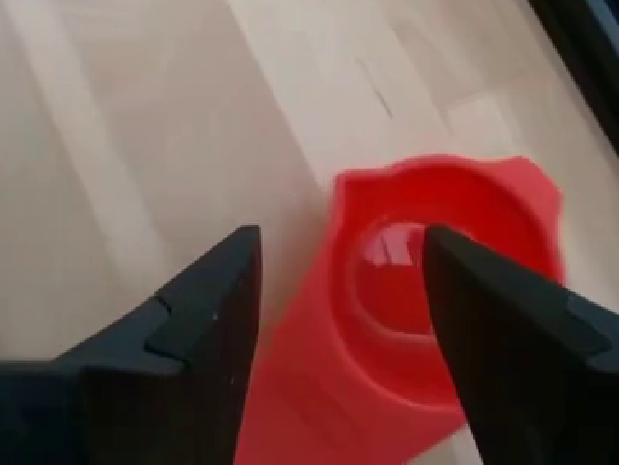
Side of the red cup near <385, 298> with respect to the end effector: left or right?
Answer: Right.
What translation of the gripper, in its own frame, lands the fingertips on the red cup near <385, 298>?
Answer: 1.2 cm right / 2.6 cm down / 2.4 cm forward.
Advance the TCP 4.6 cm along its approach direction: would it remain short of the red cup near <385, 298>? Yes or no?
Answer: No.
